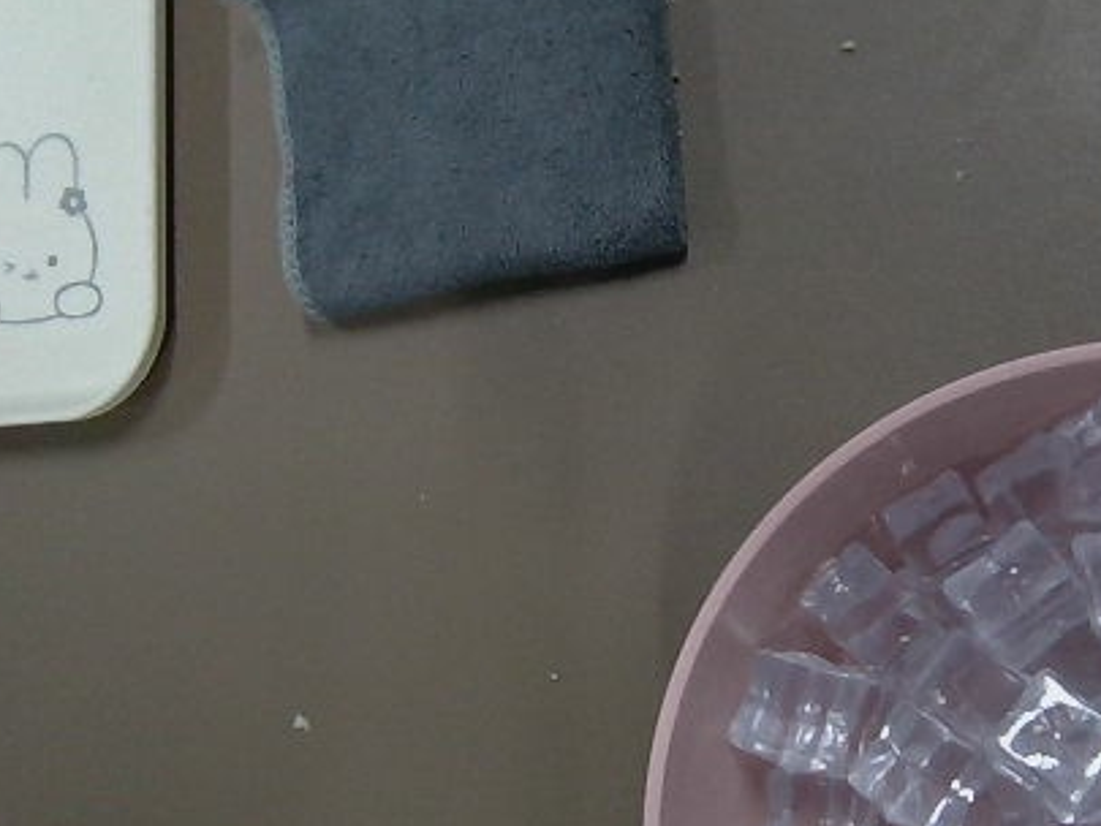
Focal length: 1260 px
| gripper opening for the ice at (808, 713) | 29 mm |
